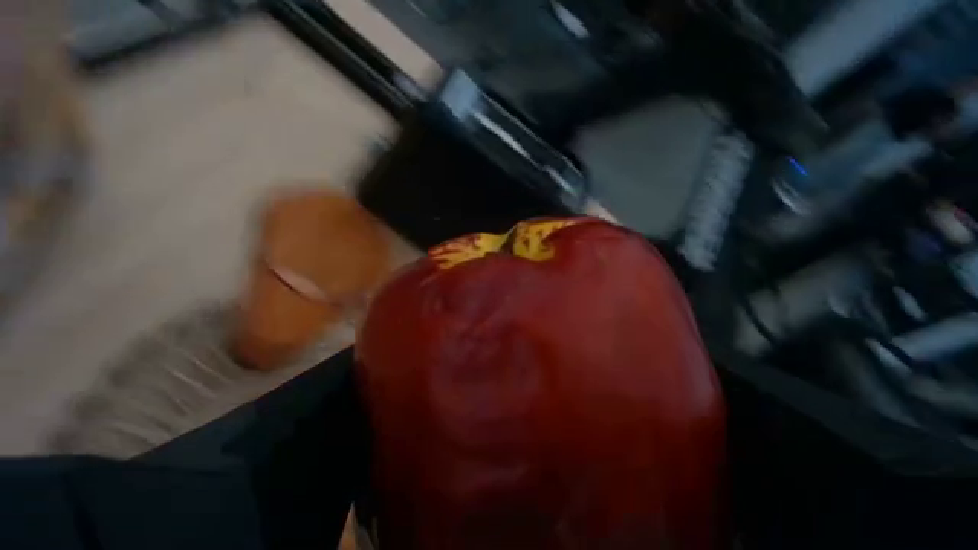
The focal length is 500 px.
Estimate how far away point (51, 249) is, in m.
0.366
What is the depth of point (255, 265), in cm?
29.7
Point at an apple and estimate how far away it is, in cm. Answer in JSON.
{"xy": [538, 390], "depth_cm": 7.3}
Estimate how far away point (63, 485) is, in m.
0.035
